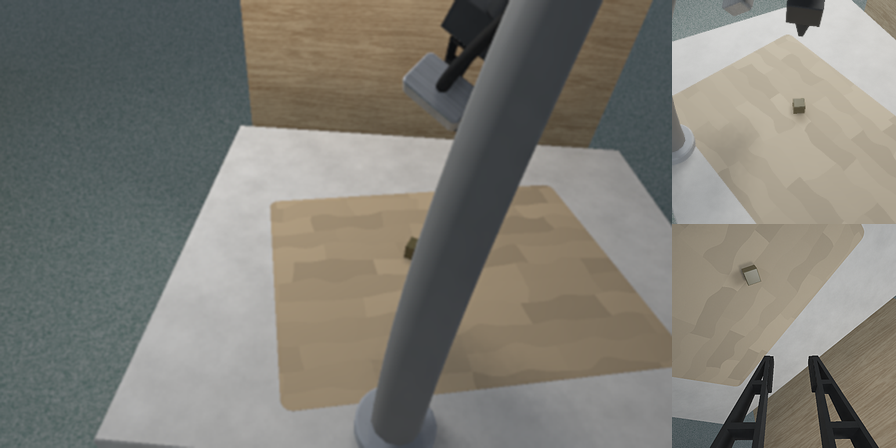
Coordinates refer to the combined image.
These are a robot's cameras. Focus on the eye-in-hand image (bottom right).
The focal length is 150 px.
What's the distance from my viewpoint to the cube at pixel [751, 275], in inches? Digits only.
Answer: 10.7
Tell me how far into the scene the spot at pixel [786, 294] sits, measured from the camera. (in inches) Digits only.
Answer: 13.7
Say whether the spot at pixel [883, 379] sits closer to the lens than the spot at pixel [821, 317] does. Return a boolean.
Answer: false
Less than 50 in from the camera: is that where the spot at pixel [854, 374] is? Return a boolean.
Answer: true
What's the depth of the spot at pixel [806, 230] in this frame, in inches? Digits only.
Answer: 11.0
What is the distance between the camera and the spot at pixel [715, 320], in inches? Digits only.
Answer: 12.9
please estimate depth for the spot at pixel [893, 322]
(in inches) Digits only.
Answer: 23.0
